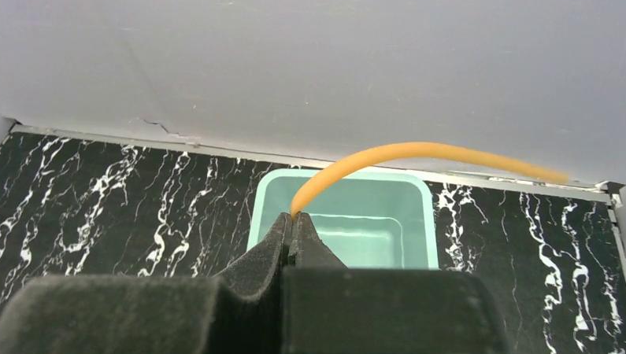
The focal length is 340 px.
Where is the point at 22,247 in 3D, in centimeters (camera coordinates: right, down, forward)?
(-48.5, 11.8, 55.9)

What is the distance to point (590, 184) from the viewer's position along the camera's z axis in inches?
22.65

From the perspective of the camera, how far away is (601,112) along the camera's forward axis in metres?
0.444

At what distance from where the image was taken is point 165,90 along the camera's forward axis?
1.795ft

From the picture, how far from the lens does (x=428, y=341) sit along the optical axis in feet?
0.098

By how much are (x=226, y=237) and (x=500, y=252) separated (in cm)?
42.8

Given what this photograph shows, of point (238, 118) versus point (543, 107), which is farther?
point (238, 118)

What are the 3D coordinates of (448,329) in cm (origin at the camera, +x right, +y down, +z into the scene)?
(1.2, 1.4, 3.1)

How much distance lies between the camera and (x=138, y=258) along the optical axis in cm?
54.1

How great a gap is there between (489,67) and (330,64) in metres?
0.195

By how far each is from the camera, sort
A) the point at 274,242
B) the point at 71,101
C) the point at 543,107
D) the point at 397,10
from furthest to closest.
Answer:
the point at 71,101, the point at 543,107, the point at 397,10, the point at 274,242

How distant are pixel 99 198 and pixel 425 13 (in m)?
0.591

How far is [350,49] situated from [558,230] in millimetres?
429

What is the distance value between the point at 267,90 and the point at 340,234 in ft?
0.814

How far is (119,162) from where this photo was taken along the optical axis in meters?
0.634

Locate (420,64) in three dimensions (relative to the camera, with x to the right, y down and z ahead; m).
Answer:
(0.134, -0.141, 0.426)

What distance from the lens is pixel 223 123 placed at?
1.956 feet

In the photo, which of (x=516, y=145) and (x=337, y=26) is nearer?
(x=337, y=26)

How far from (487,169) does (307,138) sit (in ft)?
1.012

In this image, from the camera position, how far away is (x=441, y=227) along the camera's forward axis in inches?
21.38

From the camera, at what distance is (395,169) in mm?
600

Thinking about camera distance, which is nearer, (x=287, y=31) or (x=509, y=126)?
(x=287, y=31)

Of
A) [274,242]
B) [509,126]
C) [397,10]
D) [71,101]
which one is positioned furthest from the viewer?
[71,101]
